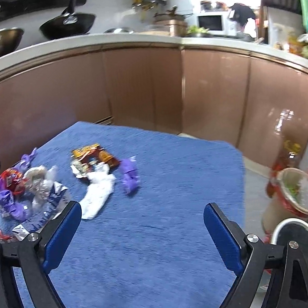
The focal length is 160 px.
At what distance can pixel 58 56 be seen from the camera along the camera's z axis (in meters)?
0.428

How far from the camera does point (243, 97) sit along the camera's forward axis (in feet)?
2.685

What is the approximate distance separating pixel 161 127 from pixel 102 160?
2.478 feet

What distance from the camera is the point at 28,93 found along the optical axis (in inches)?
15.87

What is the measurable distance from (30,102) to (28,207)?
0.371 m

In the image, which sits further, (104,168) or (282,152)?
(282,152)

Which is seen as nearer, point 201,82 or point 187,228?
point 187,228

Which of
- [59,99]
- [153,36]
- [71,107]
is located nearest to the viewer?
[59,99]

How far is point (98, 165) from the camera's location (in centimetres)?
31.4

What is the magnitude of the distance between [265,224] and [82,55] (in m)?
1.107

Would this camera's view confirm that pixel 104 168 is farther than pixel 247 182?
No

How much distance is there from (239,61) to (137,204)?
0.917 m

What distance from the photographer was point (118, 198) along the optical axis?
289mm

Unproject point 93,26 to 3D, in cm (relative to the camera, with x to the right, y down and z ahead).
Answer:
(-43.6, -98.5, 91.7)

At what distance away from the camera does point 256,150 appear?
90.6 centimetres

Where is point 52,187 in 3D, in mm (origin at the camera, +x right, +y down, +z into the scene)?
(-177, 59, 245)

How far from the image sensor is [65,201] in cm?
24.6

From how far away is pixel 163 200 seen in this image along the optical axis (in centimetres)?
28.1

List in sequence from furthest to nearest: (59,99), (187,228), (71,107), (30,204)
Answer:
(71,107) → (59,99) → (30,204) → (187,228)

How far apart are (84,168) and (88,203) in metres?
0.089

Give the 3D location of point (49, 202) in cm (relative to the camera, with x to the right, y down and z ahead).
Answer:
(-17.3, 8.1, 22.6)

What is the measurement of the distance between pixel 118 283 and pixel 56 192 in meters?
0.176

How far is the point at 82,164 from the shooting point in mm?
320
